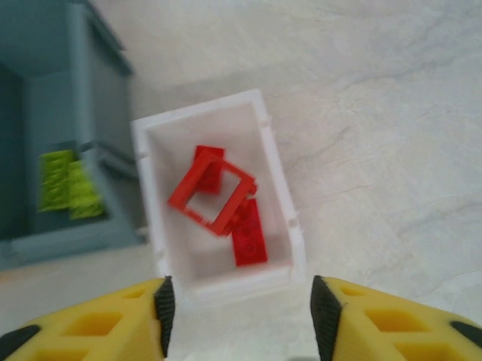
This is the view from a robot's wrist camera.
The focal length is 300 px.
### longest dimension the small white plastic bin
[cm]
18.0

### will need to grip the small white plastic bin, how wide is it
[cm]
12.0

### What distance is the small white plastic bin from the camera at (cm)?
29.1

